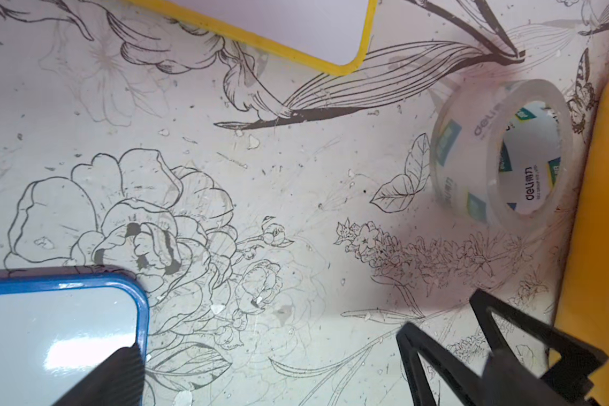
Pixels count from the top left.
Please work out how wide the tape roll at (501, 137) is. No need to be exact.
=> Approximately 0.11 meters.
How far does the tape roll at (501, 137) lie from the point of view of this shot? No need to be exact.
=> Approximately 0.24 meters.
